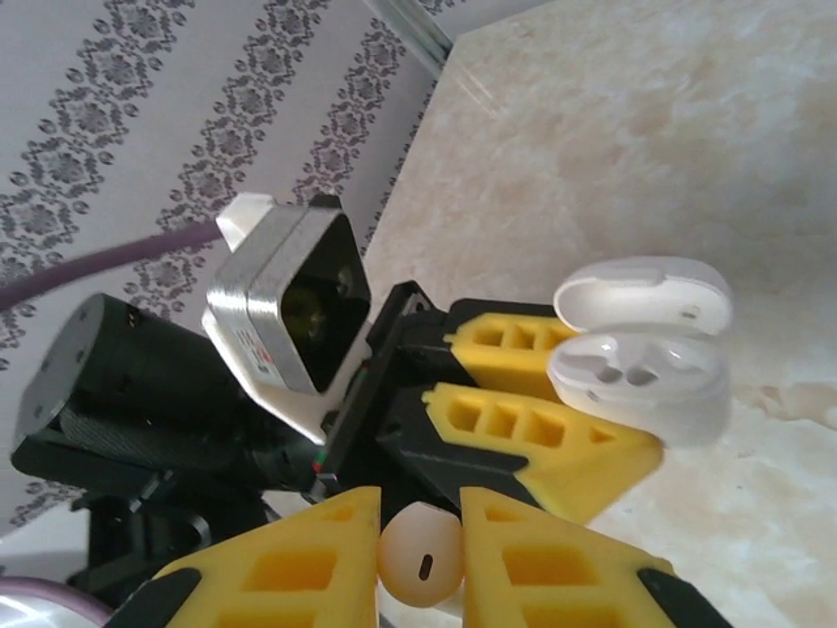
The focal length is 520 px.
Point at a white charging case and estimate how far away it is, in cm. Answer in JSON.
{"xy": [644, 366], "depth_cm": 13.1}
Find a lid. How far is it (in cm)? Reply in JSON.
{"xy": [658, 291], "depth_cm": 13.1}
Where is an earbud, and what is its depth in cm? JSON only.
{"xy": [420, 546], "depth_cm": 8.5}
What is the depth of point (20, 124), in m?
0.503
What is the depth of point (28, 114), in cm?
50.6
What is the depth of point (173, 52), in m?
0.580
